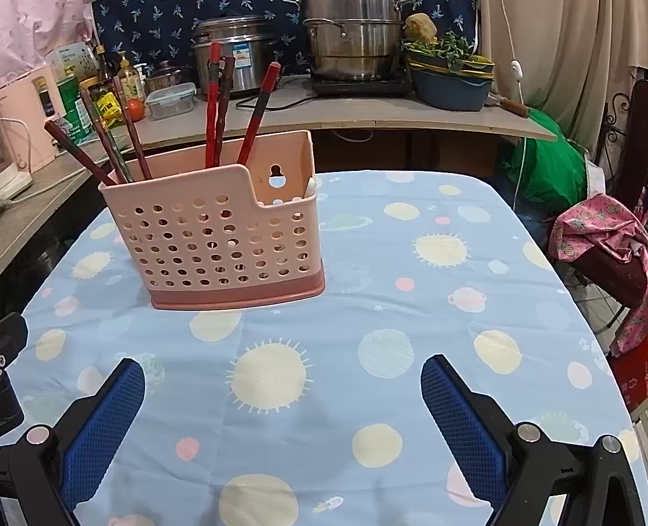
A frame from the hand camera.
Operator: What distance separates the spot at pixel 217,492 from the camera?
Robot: 19.0 cm
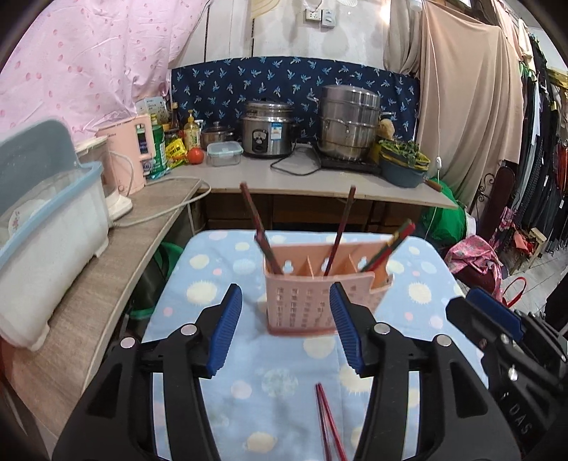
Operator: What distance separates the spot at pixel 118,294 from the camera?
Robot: 28.2 cm
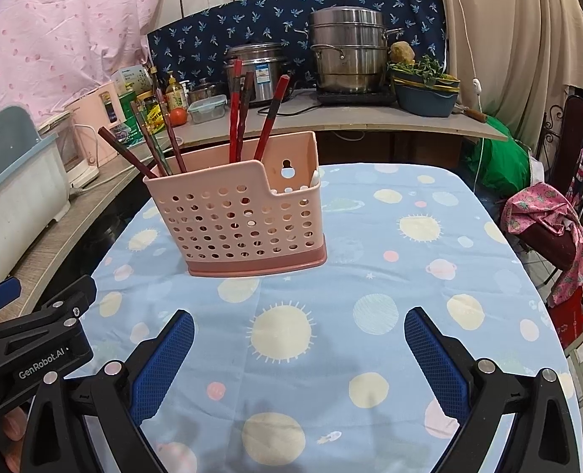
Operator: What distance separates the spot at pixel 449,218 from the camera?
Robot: 34.6 cm
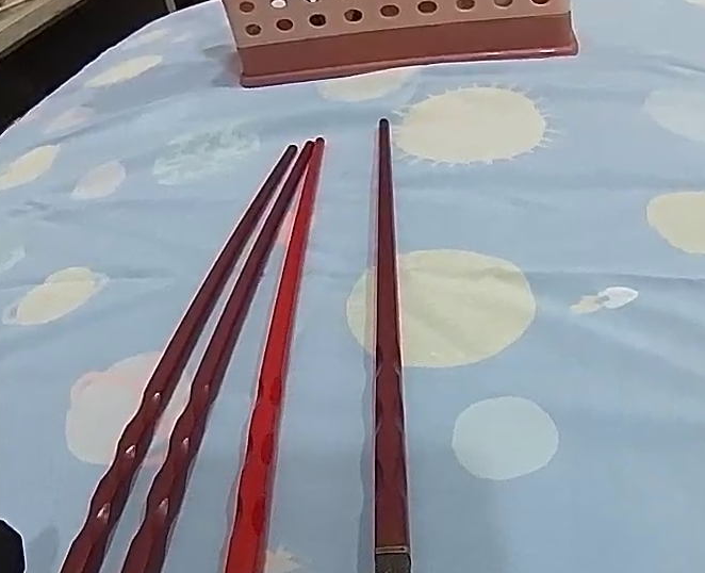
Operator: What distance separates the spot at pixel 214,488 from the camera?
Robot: 15.2 cm
